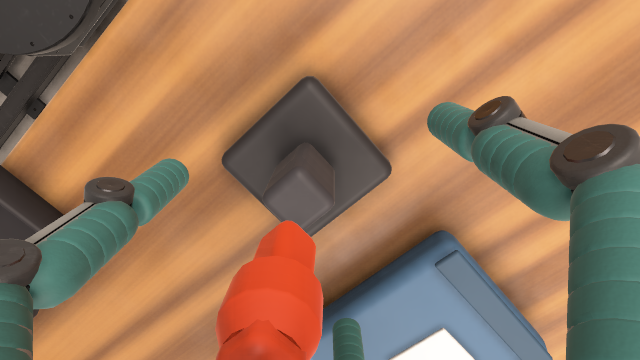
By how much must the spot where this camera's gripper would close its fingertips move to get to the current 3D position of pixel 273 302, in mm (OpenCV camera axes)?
(-11, 12, -85)

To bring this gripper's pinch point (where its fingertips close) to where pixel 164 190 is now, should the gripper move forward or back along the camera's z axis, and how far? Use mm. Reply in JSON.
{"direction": "back", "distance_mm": 32}

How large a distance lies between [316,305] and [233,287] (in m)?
0.02

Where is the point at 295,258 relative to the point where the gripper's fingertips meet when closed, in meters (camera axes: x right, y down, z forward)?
(-0.008, 0.007, -0.060)

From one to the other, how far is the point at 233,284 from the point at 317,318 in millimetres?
25

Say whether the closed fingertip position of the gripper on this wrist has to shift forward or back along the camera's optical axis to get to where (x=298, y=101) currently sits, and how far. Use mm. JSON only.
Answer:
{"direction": "forward", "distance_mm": 26}

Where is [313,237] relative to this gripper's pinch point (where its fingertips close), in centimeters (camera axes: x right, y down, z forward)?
(-0.5, 2.4, 7.9)

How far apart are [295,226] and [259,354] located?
53 mm

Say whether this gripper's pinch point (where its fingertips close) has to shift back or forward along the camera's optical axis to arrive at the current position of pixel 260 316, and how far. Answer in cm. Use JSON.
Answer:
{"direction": "back", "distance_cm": 8.7}

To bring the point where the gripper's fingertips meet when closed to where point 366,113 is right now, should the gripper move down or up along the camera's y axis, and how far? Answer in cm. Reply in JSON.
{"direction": "up", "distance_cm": 5.9}

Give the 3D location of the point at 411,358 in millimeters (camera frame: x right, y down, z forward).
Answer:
(66, 129, 246)

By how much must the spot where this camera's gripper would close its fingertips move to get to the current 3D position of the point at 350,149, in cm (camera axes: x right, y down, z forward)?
(1.8, -3.6, 3.5)

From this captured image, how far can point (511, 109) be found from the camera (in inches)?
3.92

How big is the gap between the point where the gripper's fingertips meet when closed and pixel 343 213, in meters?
0.07

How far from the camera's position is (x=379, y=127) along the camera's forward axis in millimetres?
214

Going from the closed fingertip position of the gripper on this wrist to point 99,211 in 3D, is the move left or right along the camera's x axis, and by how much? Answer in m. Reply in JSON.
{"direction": "left", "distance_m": 0.068}

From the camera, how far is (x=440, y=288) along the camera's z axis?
226mm

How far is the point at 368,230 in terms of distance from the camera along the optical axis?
241mm

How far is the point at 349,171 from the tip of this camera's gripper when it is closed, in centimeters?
5.0

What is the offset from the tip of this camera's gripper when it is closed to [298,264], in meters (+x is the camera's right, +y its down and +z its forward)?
(-0.006, 0.006, -0.070)
